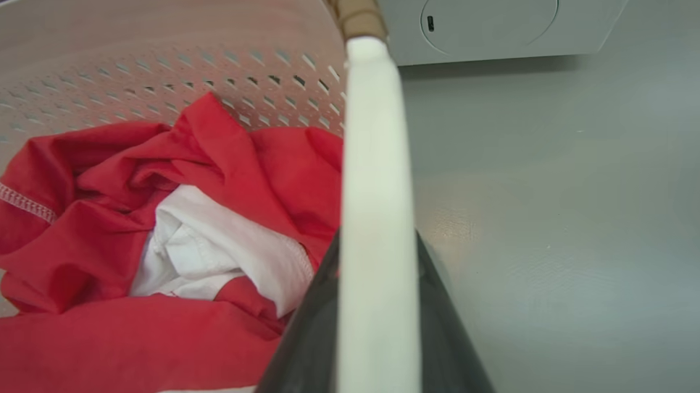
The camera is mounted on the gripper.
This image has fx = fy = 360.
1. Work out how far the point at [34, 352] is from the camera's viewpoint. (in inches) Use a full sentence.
Relative to the camera, the point at [34, 352] sits at a depth of 6.6 in.
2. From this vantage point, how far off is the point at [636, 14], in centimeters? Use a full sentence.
The depth of the point at [636, 14] is 22.7 cm.
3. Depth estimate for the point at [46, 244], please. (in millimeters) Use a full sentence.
Along the camera's viewing axis, the point at [46, 244] is 189 mm out.
